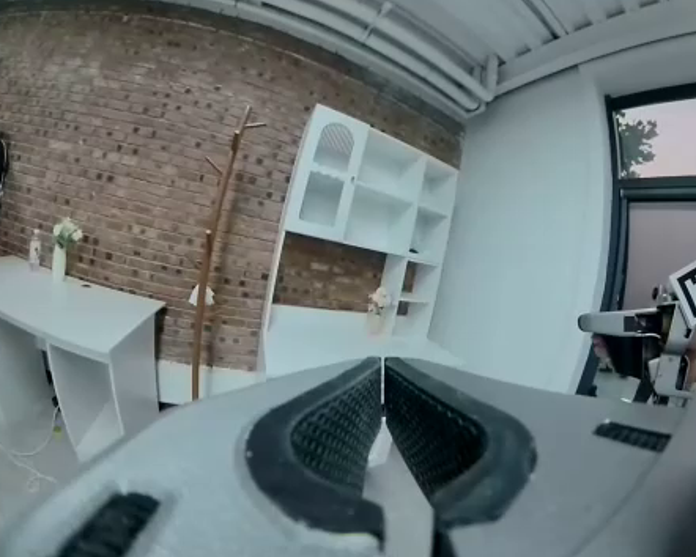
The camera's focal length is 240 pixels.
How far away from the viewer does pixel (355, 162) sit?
112.1 centimeters
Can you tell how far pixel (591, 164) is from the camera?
82.9 centimeters
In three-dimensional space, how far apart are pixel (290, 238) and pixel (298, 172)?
45.2 centimeters
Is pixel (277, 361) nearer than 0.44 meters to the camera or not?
no
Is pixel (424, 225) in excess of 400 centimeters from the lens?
no
